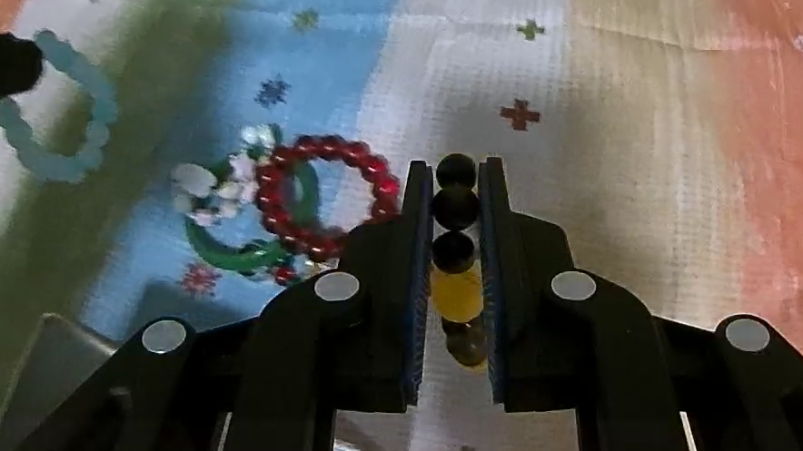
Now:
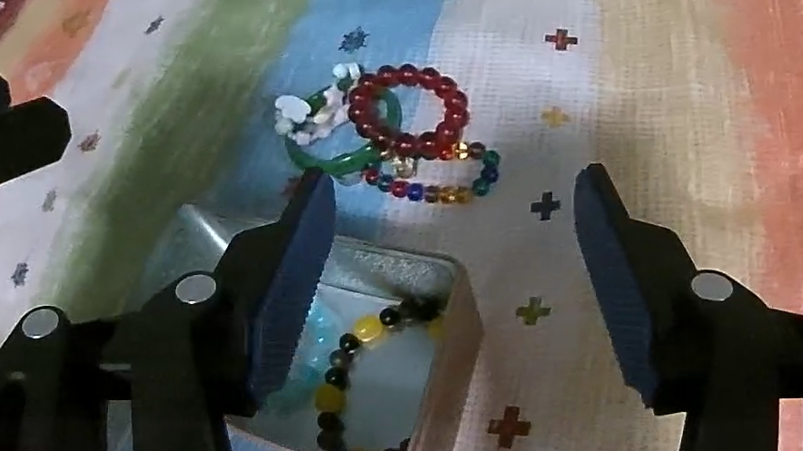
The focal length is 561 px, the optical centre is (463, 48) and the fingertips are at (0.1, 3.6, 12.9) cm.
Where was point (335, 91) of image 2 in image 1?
[245, 159]
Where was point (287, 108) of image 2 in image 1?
[187, 179]
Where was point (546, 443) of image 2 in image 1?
out of view
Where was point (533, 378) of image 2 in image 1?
out of view
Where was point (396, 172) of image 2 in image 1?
[310, 274]
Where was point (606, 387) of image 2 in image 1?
out of view
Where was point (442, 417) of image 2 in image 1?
out of view
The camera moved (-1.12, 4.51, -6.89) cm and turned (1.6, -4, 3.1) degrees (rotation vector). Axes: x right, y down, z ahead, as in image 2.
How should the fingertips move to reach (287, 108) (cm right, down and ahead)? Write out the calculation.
In image 1: (187, 179)
Lens distortion: too large to triangulate
Depth: about 33.3 cm
Right of the camera: about -10.9 cm
Down from the camera: about 3.7 cm
Offset = (right, down, depth) - fingertips = (-10.9, 3.7, 33.3) - (0.1, 3.6, 12.9) = (-11.0, 0.1, 20.4) cm
Is that point where the fingertips would close? no
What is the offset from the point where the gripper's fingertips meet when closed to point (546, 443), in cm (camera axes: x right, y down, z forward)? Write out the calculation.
In image 1: out of view, so can't triangulate
Depth: about 18.9 cm
Right of the camera: about 3.4 cm
Down from the camera: about 16.5 cm
Offset = (right, down, depth) - fingertips = (3.4, 16.5, 18.9) - (0.1, 3.6, 12.9) = (3.3, 12.9, 6.0) cm
Is that point where the fingertips would close? no
